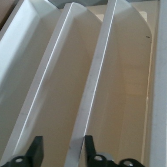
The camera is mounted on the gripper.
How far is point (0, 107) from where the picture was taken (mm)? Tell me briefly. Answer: Seen from the camera, point (0, 107) lies at a depth of 227 mm.
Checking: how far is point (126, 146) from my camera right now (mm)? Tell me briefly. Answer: The z-distance from the camera to point (126, 146) is 407 mm.
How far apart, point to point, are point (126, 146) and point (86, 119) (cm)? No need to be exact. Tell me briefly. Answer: The actual distance between point (126, 146) and point (86, 119) is close to 29 cm.
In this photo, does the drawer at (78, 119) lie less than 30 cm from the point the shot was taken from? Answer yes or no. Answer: Yes.
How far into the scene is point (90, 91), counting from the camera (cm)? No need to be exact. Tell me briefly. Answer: From the lens, point (90, 91) is about 18 cm away.
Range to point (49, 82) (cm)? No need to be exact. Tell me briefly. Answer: Measured from the camera, point (49, 82) is 21 cm away.
